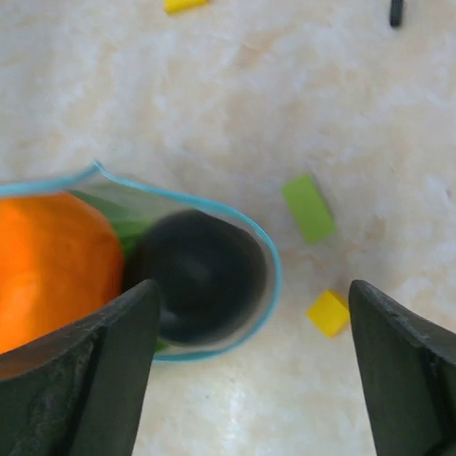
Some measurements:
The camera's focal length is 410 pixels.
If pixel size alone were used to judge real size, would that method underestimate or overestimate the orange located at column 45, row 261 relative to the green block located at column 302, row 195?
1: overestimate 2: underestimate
1
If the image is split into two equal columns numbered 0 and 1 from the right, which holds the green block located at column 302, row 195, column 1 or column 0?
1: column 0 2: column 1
1
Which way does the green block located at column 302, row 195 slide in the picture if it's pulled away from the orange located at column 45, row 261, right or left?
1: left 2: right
2
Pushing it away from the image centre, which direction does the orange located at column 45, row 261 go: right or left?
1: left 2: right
1
